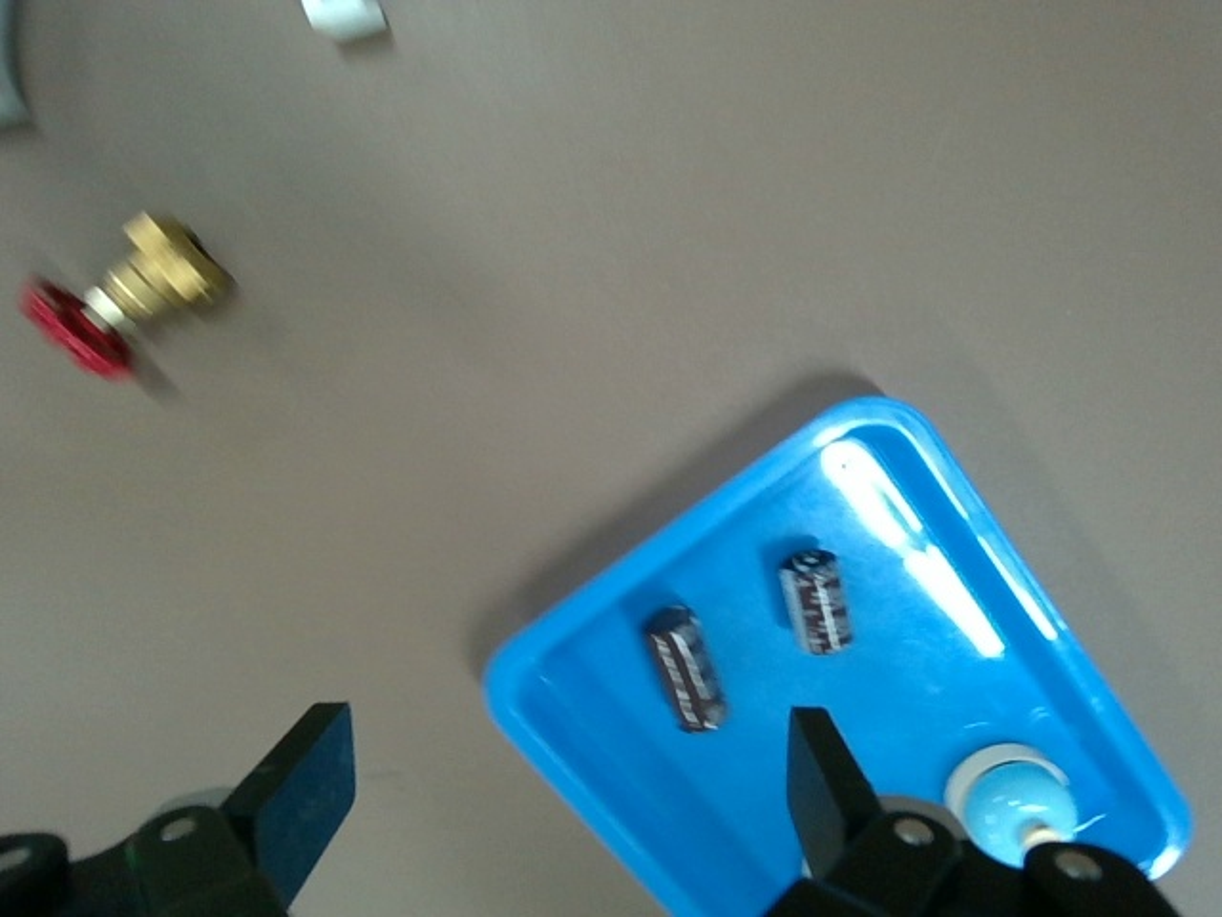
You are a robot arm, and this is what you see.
> Quick one: is the electrolytic capacitor near (x=812, y=591) under 7 cm wide? Yes or no?
yes
> I'd like the real length of the electrolytic capacitor near (x=812, y=591), please. In centimeters, please.
About 5.3 cm.
